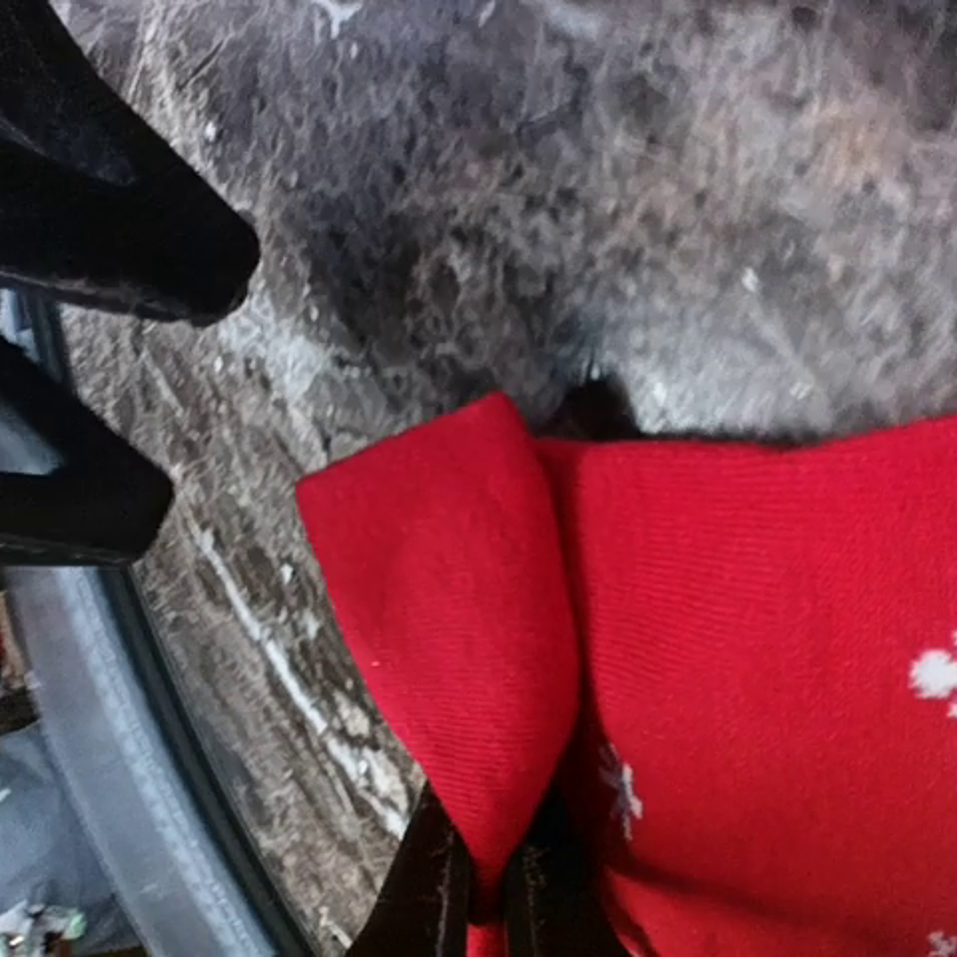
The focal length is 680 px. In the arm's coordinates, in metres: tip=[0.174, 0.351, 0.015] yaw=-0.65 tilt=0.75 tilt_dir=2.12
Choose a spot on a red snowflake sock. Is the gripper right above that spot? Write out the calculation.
Red snowflake sock: at (836, 708)
Going straight down, the gripper lands at: (517, 802)
Gap right in the image ≈ 0.046 m
Gap up in the image ≈ 0.037 m
Image right, in the arm's axes = (cos(yaw), sin(yaw)) = (cos(-0.65), sin(-0.65)) = (0.796, -0.605)
Image up, in the arm's axes = (-sin(yaw), cos(yaw)) = (0.605, 0.796)
Move = gap right × image right + gap up × image up = 0.046 × (0.796, -0.605) + 0.037 × (0.605, 0.796) = (0.059, 0.002) m
New position = tip + move = (0.174, 0.351) + (0.059, 0.002) = (0.233, 0.353) m
Distance to move = √(0.059² + 0.002²) = 0.059 m
Lined up (within 0.02 m)? 0.059 ≥ 0.02, so no
